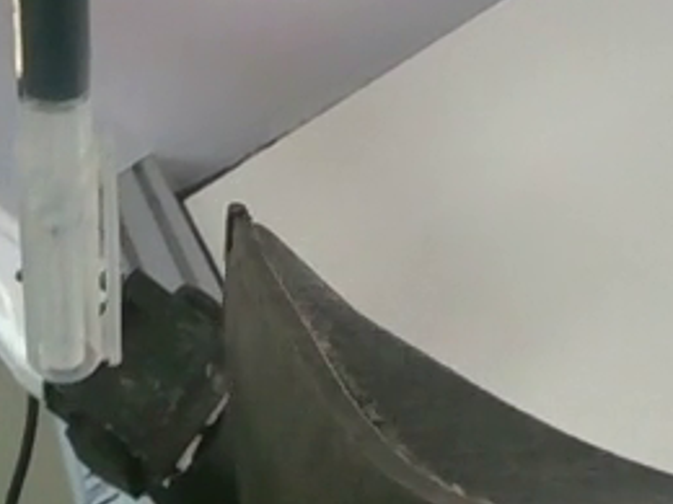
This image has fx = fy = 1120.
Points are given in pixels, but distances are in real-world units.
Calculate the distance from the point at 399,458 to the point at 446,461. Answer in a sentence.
As the crow flies, the point at 399,458 to the point at 446,461 is 0.003 metres.
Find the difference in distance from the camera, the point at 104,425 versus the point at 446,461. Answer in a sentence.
The distance from the camera to the point at 104,425 exceeds that to the point at 446,461 by 0.406 metres.
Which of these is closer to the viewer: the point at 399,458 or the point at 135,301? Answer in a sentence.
Of the point at 399,458 and the point at 135,301, the one in front from the camera's view is the point at 399,458.
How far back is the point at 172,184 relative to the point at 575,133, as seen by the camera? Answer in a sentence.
The camera's distance to the point at 172,184 is greater than its distance to the point at 575,133 by 0.141 metres.
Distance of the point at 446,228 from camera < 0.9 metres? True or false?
True
